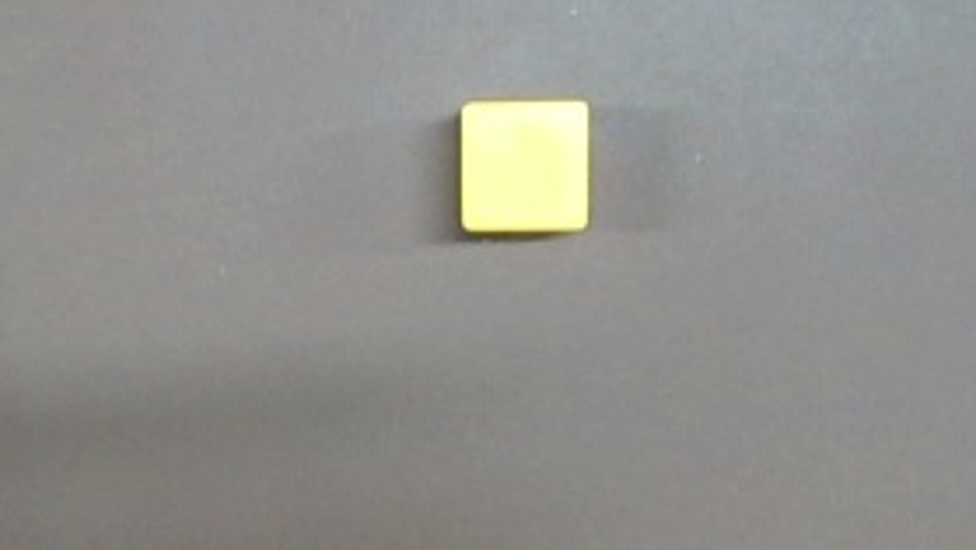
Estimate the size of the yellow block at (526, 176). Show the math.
Actual size: about 5.3 cm
Opposite edges: (526, 103), (526, 232)
Apparent size = 232 - 103 = 129 px
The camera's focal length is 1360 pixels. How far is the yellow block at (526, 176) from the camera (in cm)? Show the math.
Depth = focal length * actual size / apparent size = 1360 * 5.3 / 129 = 55.9 cm
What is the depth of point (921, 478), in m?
0.600
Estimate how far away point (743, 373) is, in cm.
59.4
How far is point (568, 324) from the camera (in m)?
0.594
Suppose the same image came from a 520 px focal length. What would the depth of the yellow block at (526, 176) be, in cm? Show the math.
Depth = focal length * actual size / apparent size = 520 * 5.3 / 129 = 21.4 cm
